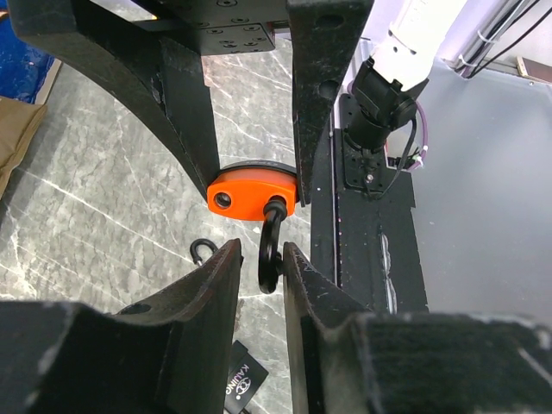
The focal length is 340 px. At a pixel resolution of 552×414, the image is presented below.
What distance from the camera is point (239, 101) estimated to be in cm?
55.3

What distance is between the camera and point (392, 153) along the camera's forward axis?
557 mm

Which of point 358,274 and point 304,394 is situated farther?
point 358,274

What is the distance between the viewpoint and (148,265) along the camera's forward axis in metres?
0.394

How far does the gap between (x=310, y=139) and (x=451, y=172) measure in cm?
50.5

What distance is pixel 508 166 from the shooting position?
594mm

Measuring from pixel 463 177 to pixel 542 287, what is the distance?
196 millimetres

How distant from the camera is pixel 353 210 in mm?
484

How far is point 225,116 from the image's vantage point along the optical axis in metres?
0.531

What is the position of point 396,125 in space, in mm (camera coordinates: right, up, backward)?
(164, 113, -456)

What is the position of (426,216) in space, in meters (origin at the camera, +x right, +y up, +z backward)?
(0.226, -0.012, -0.502)

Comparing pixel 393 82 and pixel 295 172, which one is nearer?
pixel 295 172

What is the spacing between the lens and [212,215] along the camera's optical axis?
1.448ft

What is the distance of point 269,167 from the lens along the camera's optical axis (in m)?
0.171

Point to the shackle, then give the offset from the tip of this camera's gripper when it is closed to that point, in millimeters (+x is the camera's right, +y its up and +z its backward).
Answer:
[270,250], offset (4, 3, 26)

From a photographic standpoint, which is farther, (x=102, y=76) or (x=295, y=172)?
(x=295, y=172)

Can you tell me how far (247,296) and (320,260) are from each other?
108 mm

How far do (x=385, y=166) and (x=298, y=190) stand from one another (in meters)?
0.398
